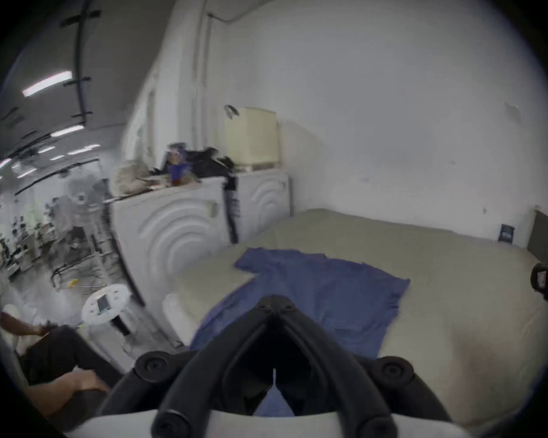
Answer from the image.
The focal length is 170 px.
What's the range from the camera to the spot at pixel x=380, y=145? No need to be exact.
39 in
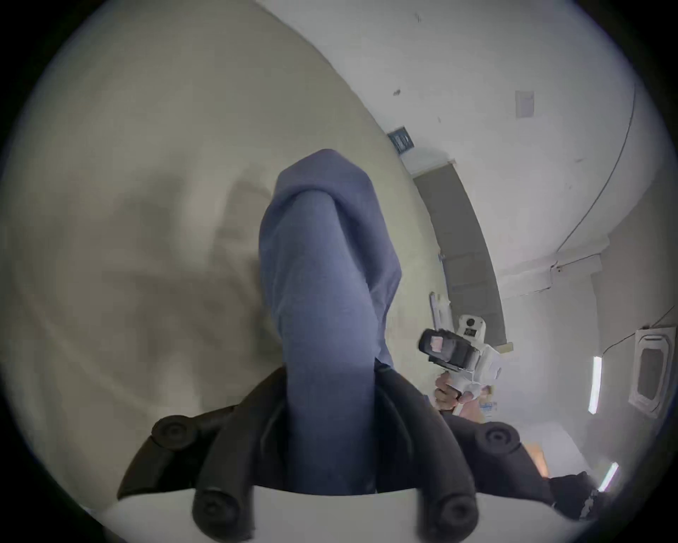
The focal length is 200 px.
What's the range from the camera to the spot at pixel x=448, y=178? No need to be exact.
42 in
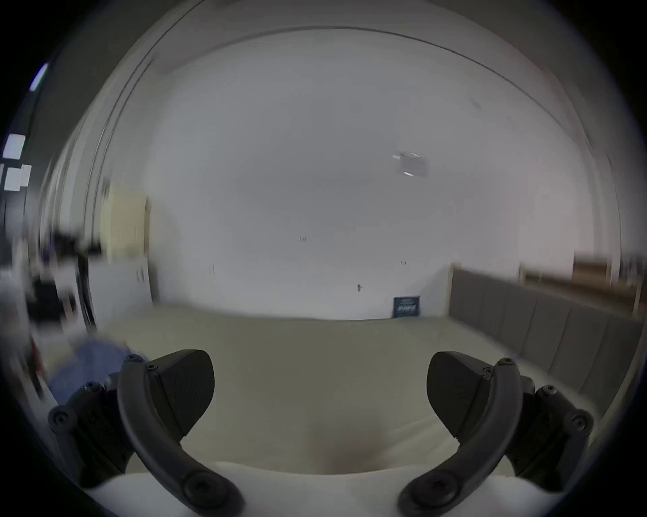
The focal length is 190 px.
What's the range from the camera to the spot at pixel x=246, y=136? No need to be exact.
44 in
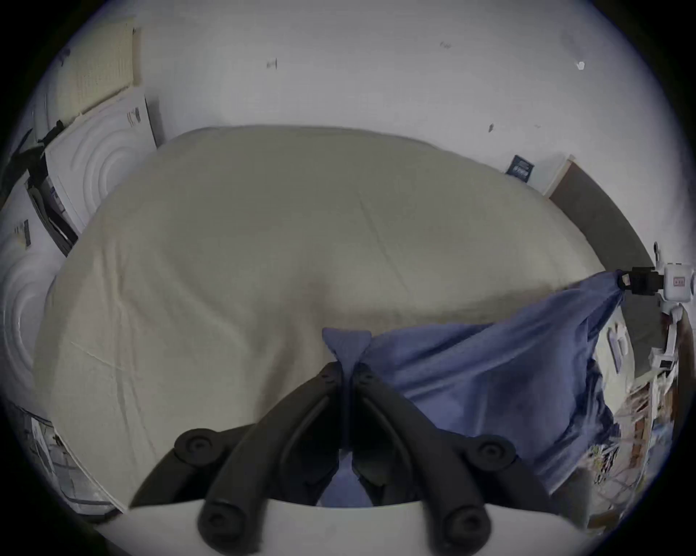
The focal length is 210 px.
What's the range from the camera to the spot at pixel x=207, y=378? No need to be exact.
7 in
